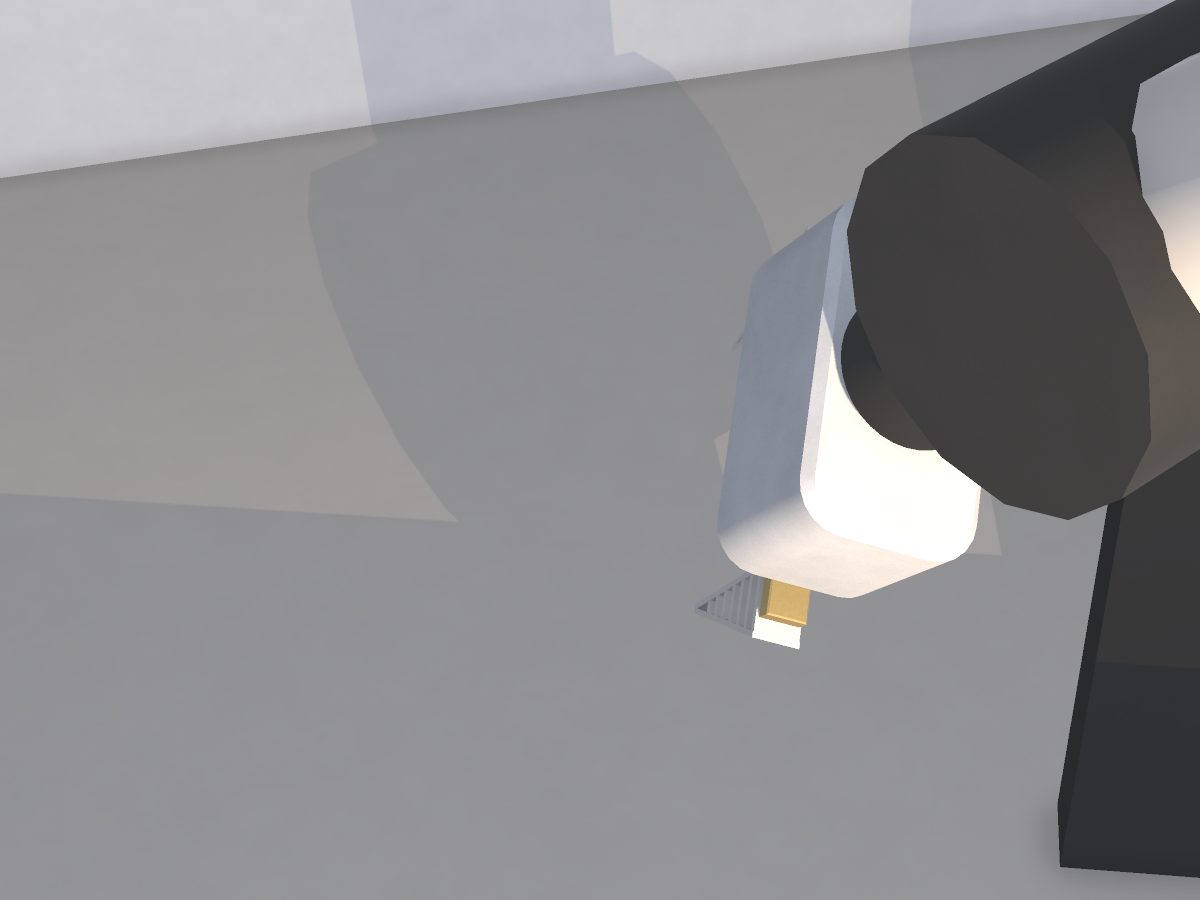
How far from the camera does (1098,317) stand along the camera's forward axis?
494 mm

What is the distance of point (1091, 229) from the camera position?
485 millimetres

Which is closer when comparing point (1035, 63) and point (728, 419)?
point (728, 419)

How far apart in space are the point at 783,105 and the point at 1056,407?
2727 mm

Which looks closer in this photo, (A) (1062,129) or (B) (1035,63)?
(A) (1062,129)

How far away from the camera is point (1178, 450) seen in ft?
1.695

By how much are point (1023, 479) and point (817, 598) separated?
194.7 cm

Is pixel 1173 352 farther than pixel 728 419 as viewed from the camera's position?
No

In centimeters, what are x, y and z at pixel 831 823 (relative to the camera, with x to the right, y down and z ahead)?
(23.2, 37.4, 224.8)

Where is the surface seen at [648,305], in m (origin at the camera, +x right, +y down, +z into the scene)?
(0.062, -0.185, 2.871)

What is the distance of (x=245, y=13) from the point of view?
303.6cm

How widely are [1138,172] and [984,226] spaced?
0.120 feet

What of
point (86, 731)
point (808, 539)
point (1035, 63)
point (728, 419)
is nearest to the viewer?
point (808, 539)

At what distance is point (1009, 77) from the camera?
10.614 ft

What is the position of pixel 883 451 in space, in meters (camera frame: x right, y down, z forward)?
(0.081, 0.000, 0.644)

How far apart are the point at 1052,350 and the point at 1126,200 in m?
0.040

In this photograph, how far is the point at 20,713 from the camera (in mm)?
2388

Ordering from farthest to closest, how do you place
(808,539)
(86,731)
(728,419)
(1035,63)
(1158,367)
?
1. (1035,63)
2. (728,419)
3. (86,731)
4. (808,539)
5. (1158,367)

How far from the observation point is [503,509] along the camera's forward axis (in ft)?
8.527

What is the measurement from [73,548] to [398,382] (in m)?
0.452

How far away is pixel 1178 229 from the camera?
1.592 feet

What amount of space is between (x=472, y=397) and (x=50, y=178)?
0.777 m

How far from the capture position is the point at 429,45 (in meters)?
3.129
